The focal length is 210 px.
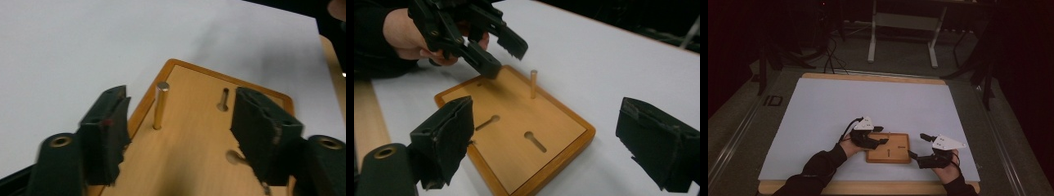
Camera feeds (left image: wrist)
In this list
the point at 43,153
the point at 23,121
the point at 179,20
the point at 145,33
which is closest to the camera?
the point at 43,153

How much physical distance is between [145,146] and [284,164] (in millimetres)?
88

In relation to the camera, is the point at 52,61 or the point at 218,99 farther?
the point at 52,61

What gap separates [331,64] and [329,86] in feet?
0.269

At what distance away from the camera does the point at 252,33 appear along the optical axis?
0.320 metres

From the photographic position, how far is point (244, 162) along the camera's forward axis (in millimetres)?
144

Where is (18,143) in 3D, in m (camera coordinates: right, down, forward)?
(-0.115, 0.034, 0.152)

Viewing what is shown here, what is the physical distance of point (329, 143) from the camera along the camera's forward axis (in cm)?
6.6

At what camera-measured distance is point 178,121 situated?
16.0 cm

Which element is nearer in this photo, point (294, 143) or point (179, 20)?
point (294, 143)

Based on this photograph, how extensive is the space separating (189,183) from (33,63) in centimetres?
19.6

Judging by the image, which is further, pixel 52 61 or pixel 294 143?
pixel 52 61

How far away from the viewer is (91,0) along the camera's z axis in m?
0.326

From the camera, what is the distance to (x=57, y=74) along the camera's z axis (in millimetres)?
206

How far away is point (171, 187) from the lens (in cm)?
12.5

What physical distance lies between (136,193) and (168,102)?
0.074m

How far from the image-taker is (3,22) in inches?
10.09

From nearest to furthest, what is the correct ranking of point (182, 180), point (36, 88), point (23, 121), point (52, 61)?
point (182, 180) → point (23, 121) → point (36, 88) → point (52, 61)

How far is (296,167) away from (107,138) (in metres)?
0.064

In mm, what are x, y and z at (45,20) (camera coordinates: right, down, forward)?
(-168, -101, 270)

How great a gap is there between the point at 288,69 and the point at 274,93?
0.293 ft

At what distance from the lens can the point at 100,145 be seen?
0.234ft

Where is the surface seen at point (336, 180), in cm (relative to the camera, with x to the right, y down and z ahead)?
(3.9, 2.0, 5.3)
